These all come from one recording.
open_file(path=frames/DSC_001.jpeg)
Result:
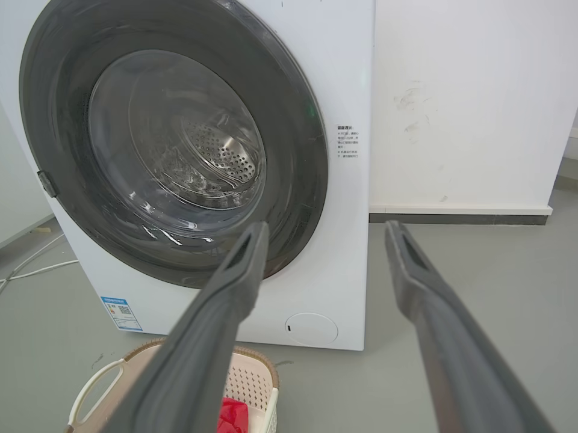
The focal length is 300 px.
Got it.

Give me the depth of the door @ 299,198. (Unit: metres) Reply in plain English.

From the look of it, the door @ 299,198 is 0.442 metres from the camera.

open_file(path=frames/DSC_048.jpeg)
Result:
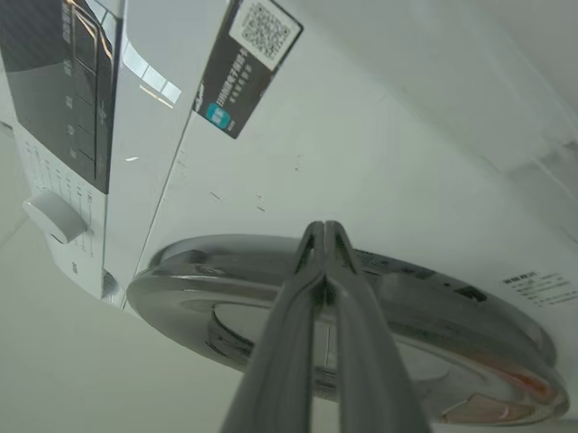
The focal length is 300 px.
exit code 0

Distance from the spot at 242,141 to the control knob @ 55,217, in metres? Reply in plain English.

The actual distance between the control knob @ 55,217 and the spot at 242,141 is close to 0.236 metres.

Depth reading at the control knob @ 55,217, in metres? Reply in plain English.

From the look of it, the control knob @ 55,217 is 0.293 metres from the camera.

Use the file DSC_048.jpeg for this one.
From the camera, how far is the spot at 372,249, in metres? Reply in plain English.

The distance from the camera to the spot at 372,249 is 0.199 metres.

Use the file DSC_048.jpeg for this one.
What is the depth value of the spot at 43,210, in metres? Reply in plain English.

Relative to the camera, the spot at 43,210 sits at a depth of 0.289 metres.

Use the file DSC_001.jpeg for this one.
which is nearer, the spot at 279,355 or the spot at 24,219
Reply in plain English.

Weighing the spot at 279,355 against the spot at 24,219 for camera distance, the nearer is the spot at 279,355.

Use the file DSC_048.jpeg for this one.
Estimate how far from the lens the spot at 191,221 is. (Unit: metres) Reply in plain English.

From where the picture was taken, the spot at 191,221 is about 0.235 metres away.

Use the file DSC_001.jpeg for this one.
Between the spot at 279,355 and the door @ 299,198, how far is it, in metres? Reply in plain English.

Between the door @ 299,198 and the spot at 279,355, the distance is 0.434 metres.

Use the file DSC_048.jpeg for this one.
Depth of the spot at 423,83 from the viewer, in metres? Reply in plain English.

The range from the camera to the spot at 423,83 is 0.125 metres.

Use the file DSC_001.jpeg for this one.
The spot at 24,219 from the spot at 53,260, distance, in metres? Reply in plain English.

The segment joining the spot at 24,219 and the spot at 53,260 has a length of 0.234 metres.

